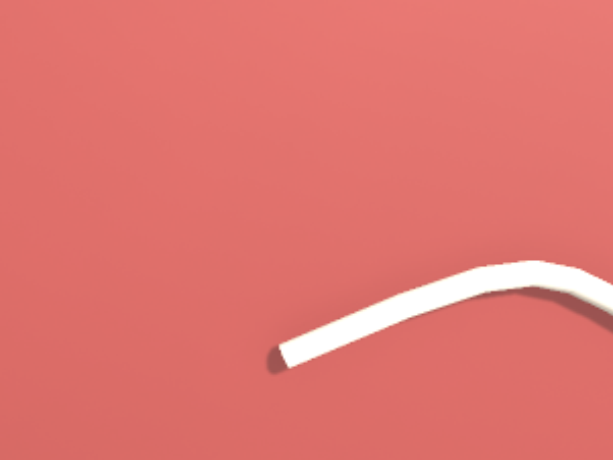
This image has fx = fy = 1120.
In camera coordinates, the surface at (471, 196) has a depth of 22.2 cm.
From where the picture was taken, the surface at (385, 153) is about 21.7 cm away.
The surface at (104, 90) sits 20.5 cm from the camera.
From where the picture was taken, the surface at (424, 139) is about 21.7 cm away.
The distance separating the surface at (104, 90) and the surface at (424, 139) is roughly 6.1 cm.
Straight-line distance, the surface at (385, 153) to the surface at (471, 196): 1.9 cm.
